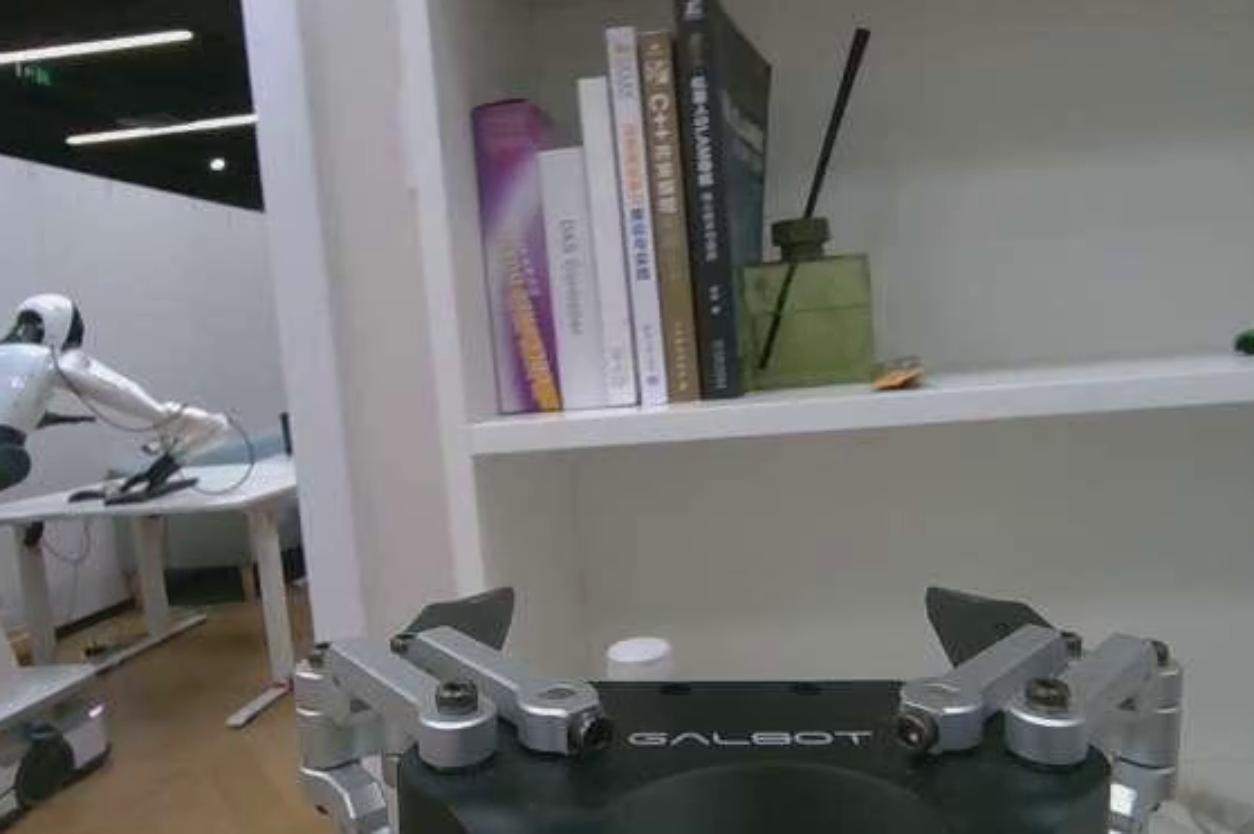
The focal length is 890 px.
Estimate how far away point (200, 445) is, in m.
2.927
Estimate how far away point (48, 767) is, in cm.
241.2
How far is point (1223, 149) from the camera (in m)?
0.687
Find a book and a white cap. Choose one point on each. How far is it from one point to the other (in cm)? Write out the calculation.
Book: pixel (723, 191), depth ≈ 55.6 cm
White cap: pixel (640, 653), depth ≈ 52.8 cm
Difference in the image plane ≈ 28.8 cm
Depth difference = 55.6 − 52.8 = 2.8 cm
Total distance = √(difference in the image plane² + depth difference²) = √(28.8² + 2.8²) = 28.9 cm
